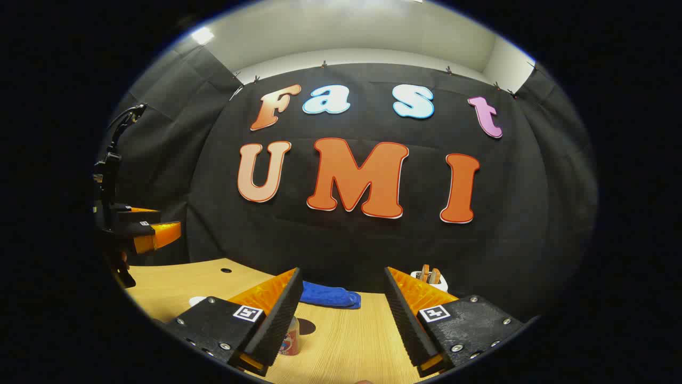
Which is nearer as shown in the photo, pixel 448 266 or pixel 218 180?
pixel 448 266

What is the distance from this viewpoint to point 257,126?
73.2cm

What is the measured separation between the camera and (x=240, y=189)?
666 mm

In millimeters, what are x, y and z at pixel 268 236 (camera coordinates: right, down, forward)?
(-292, 179, 615)

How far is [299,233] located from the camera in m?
0.59

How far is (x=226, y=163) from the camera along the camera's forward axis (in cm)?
71.1

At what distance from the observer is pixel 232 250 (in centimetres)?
63.6

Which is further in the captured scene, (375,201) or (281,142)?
(281,142)

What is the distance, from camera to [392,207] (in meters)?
0.53

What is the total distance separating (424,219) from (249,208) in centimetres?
67.3

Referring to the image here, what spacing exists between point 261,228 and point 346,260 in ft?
1.18

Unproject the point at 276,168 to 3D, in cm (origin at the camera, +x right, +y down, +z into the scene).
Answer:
(-26.2, -12.6, 63.6)

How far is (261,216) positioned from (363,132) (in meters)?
0.54

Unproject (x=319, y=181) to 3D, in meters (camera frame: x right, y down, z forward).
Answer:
(-0.079, -0.060, 0.587)

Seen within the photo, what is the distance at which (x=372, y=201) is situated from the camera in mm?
542

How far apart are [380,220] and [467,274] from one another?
431 millimetres

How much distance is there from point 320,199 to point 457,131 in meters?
0.61

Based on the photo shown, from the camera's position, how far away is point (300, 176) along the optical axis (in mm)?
609

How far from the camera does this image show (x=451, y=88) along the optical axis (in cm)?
56.4

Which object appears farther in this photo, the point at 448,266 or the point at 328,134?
the point at 328,134

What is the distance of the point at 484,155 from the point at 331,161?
60.1 centimetres
